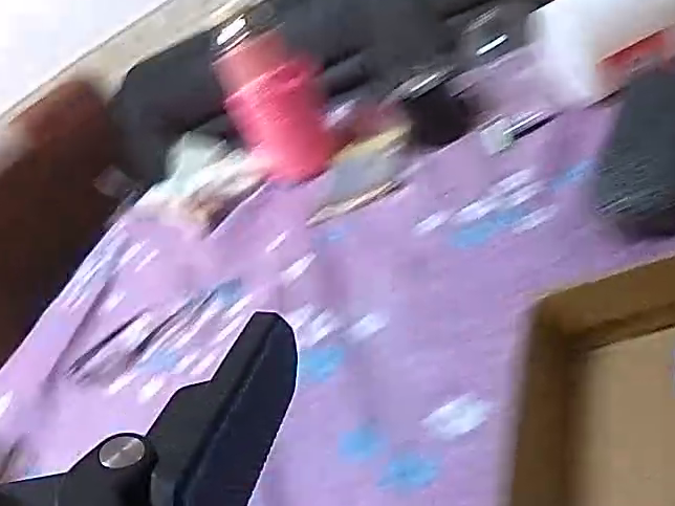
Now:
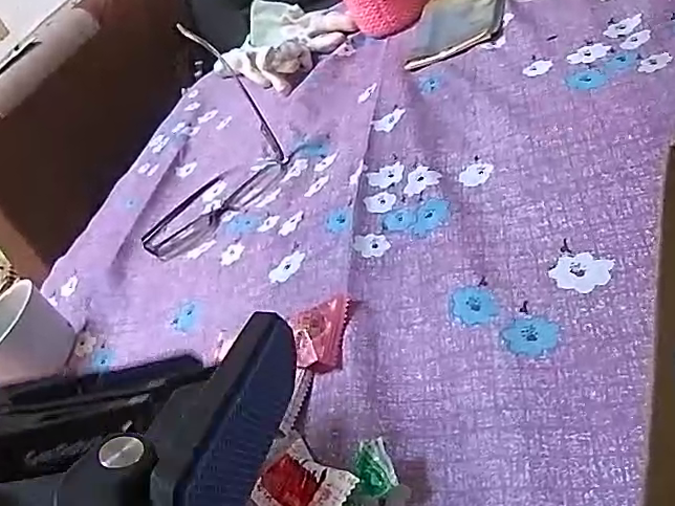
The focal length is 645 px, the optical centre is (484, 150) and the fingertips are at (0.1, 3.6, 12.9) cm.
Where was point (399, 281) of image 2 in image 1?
[301, 420]
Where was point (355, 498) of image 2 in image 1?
out of view
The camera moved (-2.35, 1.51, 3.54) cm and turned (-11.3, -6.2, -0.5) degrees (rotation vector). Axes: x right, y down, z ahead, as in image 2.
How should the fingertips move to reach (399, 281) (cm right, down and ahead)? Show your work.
Same point in image 1: (301, 420)
Lens distortion: too large to triangulate
Estimated depth: about 31.6 cm
Right of the camera = (x - centre x) * depth / focal length = (399 - 484) * 31.6 / 645 = -4.2 cm
Down from the camera = (y - centre y) * depth / focal length = (281 - 150) * 31.6 / 645 = 6.4 cm
Offset = (right, down, depth) - fingertips = (-4.2, 6.4, 31.6) - (0.1, 3.6, 12.9) = (-4.3, 2.8, 18.7) cm
Is that point where the fingertips would close? no
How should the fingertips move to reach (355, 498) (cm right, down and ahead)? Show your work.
Same point in image 1: out of view, so can't triangulate
Estimated depth: about 21.1 cm
Right of the camera: about -4.8 cm
Down from the camera: about 12.9 cm
Offset = (right, down, depth) - fingertips = (-4.8, 12.9, 21.1) - (0.1, 3.6, 12.9) = (-4.9, 9.3, 8.2) cm
Is that point where the fingertips would close? no
